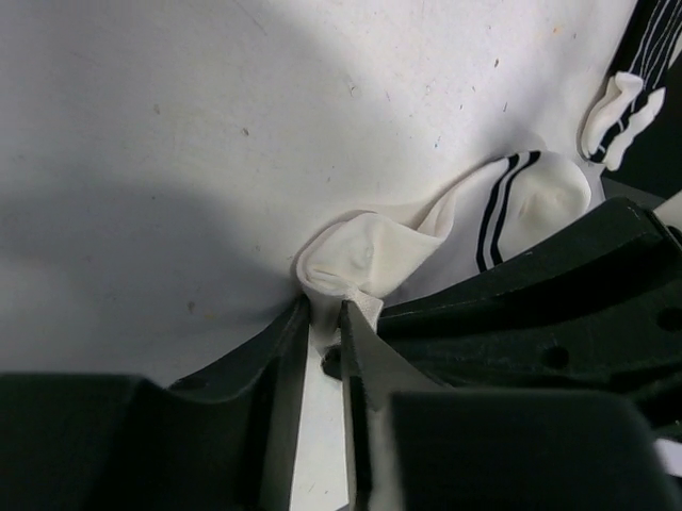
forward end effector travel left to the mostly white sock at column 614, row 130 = 15.7 centimeters
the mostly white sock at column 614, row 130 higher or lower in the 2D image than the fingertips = higher
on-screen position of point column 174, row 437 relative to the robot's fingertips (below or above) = below
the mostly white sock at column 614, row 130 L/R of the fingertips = right
